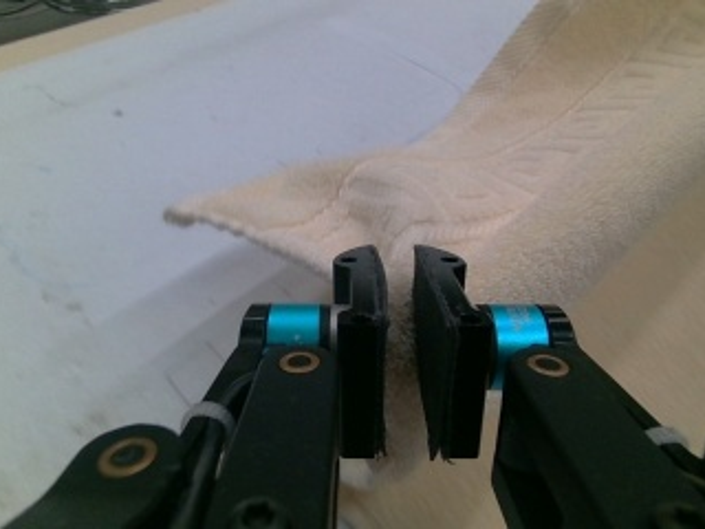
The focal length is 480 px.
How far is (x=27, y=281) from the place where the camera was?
204mm

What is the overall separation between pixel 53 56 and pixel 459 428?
37.5 centimetres

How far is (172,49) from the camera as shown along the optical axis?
13.44 inches

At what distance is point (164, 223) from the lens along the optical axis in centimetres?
23.1

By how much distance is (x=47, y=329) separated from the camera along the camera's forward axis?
0.19 meters

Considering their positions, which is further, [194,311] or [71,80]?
[71,80]

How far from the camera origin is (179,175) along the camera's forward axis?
254 mm

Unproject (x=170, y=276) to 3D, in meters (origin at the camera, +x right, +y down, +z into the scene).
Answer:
(-0.080, 0.005, 0.210)

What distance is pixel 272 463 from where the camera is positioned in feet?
0.17

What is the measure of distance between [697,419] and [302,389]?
0.19 meters

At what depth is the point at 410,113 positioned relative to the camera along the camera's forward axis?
306 millimetres

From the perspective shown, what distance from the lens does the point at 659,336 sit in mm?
208

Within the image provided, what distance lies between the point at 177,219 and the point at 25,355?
85mm

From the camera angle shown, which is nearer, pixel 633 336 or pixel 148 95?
pixel 633 336

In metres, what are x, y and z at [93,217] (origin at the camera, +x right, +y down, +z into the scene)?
(-0.126, -0.023, 0.231)

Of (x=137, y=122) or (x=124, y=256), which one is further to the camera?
(x=137, y=122)

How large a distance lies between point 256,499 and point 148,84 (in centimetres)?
32.0
